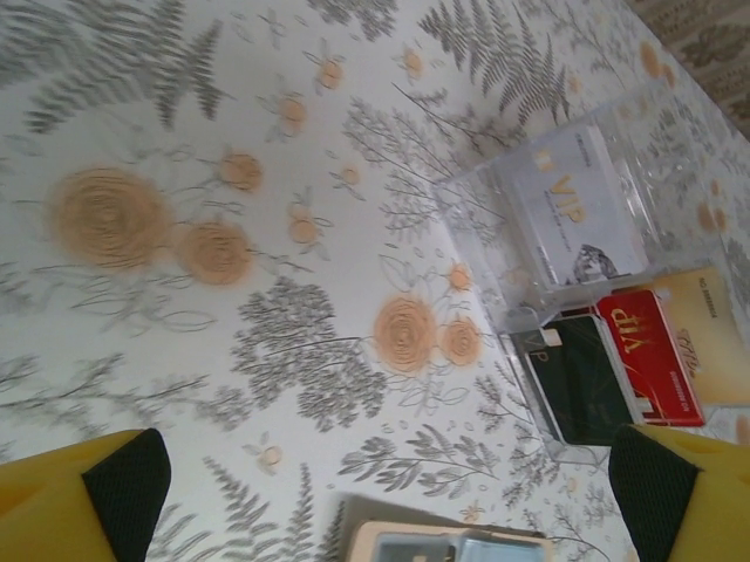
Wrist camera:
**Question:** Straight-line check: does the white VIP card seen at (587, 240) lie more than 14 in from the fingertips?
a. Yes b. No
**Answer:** b

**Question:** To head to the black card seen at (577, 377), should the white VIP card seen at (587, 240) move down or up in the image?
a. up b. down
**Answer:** b

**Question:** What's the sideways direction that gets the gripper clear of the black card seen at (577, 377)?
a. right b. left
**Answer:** b

